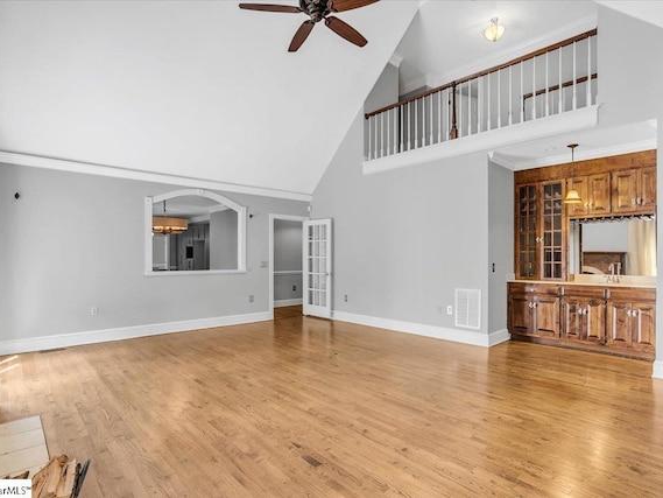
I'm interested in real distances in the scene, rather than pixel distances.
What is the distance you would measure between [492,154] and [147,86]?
4.65m

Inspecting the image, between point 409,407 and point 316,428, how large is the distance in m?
0.85

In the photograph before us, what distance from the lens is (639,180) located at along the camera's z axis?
4.78m

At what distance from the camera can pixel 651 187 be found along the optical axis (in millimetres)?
4685

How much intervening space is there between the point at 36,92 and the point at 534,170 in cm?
670

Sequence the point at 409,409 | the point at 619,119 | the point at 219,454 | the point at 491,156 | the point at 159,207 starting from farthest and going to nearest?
the point at 159,207 → the point at 491,156 → the point at 619,119 → the point at 409,409 → the point at 219,454

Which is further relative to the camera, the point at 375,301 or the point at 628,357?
the point at 375,301

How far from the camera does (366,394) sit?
3.51 meters

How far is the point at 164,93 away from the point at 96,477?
4.52 meters

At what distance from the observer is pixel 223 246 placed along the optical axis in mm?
9687

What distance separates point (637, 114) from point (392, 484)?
4486mm

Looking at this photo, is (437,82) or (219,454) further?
(437,82)

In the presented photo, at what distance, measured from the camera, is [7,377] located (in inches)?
164

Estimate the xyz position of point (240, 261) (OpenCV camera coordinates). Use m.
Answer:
(-1.73, 0.24, 7.35)

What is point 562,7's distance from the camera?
5.38 m

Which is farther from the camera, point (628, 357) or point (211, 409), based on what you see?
point (628, 357)

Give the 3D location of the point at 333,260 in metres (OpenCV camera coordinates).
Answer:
(0.05, 0.23, 7.68)

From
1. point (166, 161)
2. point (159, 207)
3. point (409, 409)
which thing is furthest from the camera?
point (159, 207)

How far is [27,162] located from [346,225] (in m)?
4.92

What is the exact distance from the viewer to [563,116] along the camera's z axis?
440 centimetres

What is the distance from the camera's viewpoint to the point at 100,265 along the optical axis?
579cm

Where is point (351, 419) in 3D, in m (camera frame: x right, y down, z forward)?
(0.16, 1.35, 3.00)

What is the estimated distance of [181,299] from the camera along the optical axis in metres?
6.56
